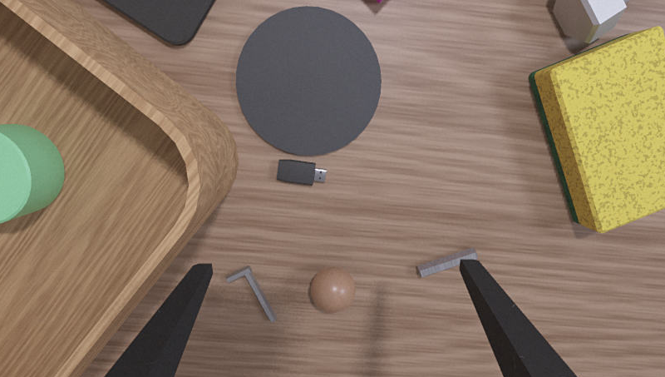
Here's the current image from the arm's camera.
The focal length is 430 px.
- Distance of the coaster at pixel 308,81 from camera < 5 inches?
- nope
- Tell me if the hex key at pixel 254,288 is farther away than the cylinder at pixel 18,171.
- yep
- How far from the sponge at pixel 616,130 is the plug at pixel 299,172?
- 7.2 inches
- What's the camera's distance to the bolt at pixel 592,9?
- 8.9 inches
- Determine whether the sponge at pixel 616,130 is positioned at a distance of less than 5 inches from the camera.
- nope
